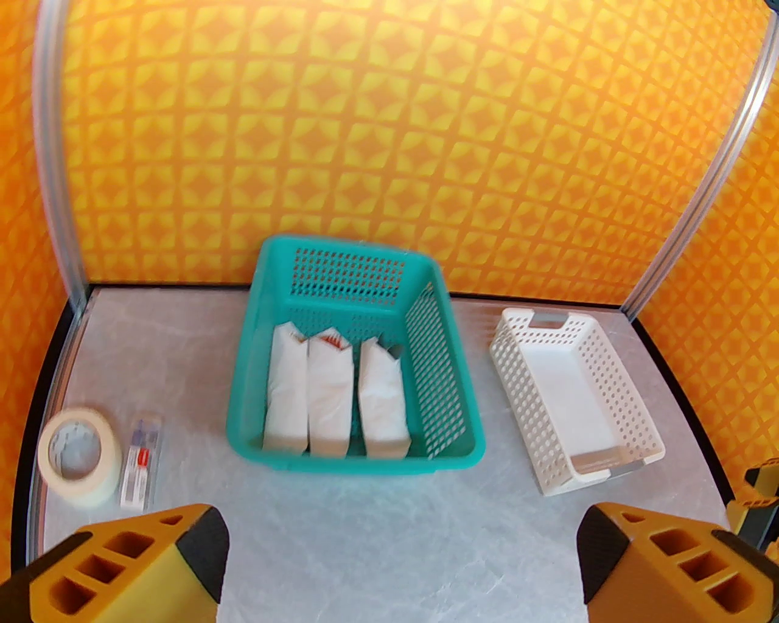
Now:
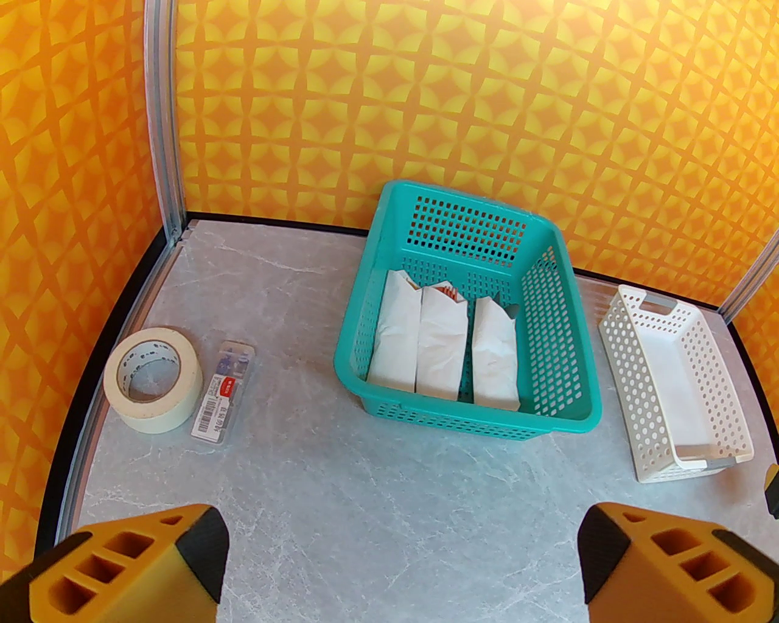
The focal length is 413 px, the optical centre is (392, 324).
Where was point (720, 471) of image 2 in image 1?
[634, 469]
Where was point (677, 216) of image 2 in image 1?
[565, 228]
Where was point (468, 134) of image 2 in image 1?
[340, 182]
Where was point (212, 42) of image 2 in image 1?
[95, 115]
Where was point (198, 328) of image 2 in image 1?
[111, 402]
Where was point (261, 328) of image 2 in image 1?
[166, 397]
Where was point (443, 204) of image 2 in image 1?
[321, 253]
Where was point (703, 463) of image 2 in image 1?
[606, 473]
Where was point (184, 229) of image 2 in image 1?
[88, 298]
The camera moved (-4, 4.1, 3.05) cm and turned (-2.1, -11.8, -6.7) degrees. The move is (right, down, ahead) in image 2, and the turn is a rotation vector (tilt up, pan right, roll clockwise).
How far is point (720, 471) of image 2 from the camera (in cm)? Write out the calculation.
Match in image 1: (634, 469)
Lens distortion: too large to triangulate
Depth by eye ≈ 44.2 cm
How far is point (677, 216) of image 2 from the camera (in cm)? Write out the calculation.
Match in image 1: (565, 228)
Lens distortion: too large to triangulate
Depth by eye ≈ 58.2 cm
